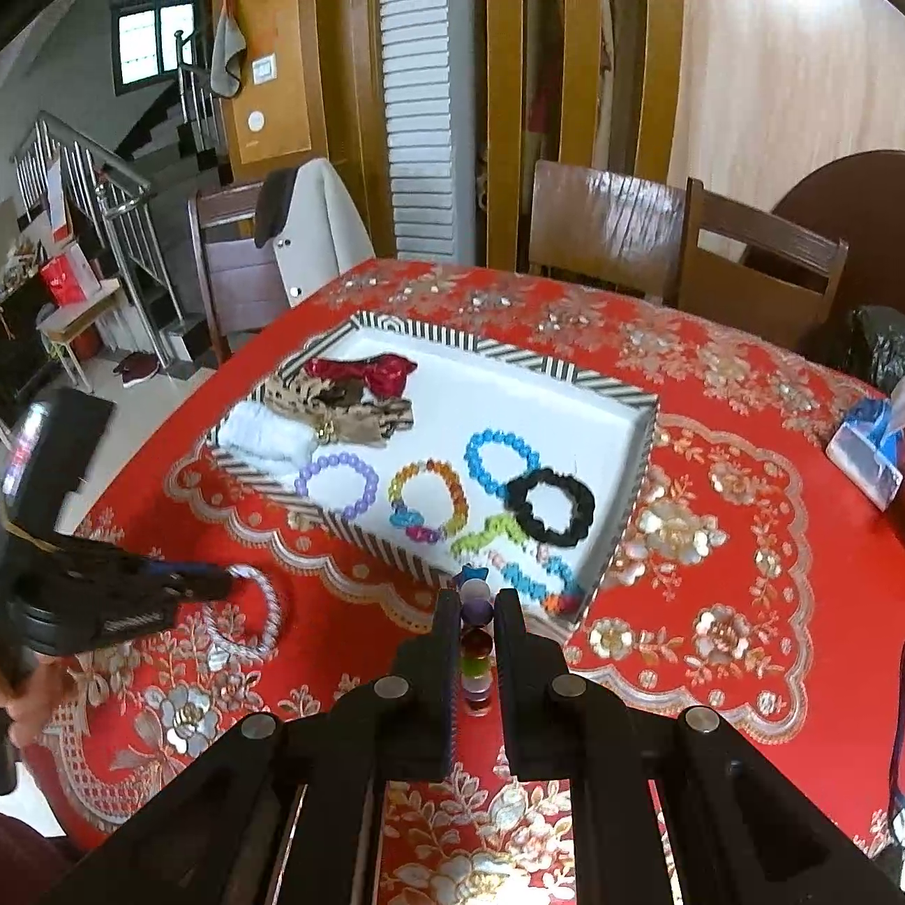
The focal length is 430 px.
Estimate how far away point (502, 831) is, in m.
0.18
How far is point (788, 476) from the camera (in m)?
0.33
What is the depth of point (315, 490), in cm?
32.2
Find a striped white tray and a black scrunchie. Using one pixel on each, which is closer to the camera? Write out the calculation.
Striped white tray: at (589, 424), depth: about 36.4 cm
Black scrunchie: at (519, 487), depth: about 30.3 cm
Comparison: 30.3 < 36.4
Answer: black scrunchie
